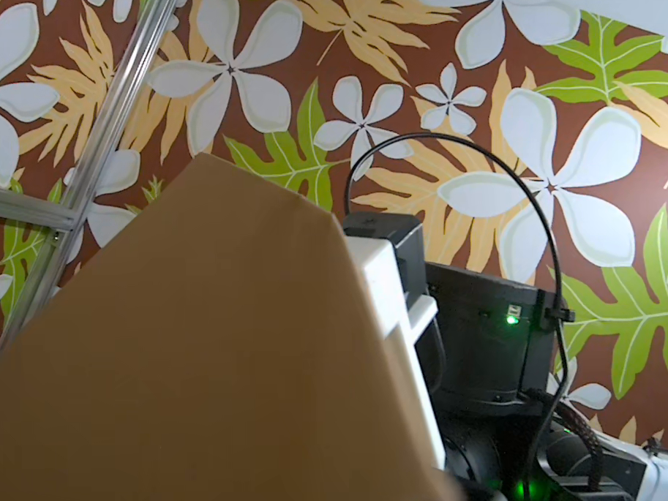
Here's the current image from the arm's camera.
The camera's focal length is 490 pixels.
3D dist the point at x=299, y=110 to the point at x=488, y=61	10.9 in.
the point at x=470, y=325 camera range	9.7 in.
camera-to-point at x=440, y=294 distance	9.8 in.
